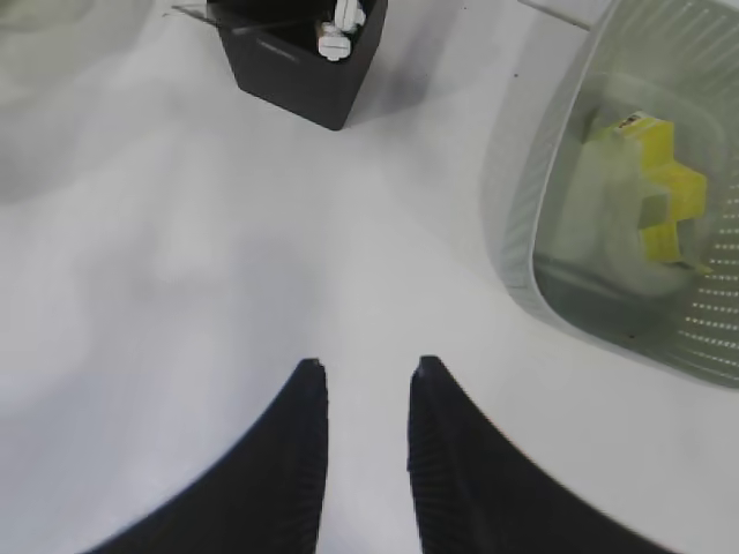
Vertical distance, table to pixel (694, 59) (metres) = 0.035
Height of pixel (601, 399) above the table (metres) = 0.000
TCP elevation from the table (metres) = 0.238
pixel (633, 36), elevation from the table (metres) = 0.037
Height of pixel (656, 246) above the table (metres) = 0.018
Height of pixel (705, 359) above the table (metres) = 0.038
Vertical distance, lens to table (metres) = 0.361
